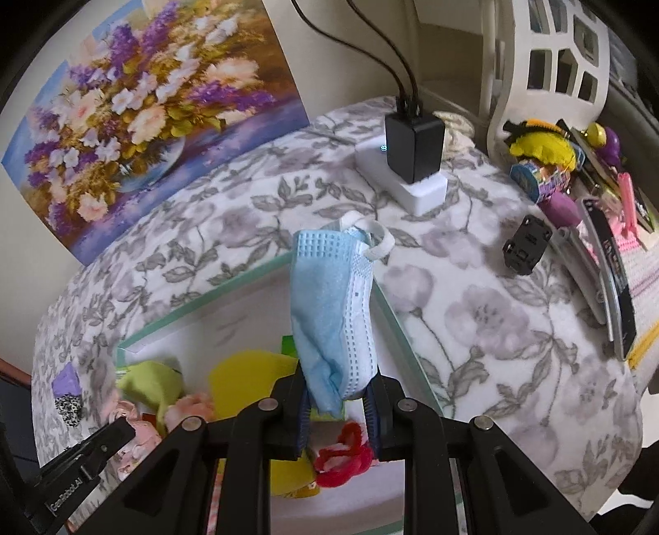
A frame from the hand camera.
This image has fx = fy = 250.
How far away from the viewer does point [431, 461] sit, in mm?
50 mm.

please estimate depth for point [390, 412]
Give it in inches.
2.9 in.

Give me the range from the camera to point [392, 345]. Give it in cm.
18.7 cm.

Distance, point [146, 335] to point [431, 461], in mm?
293 mm.

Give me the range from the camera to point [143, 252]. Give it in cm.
32.3 cm.

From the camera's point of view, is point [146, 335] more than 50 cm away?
No.

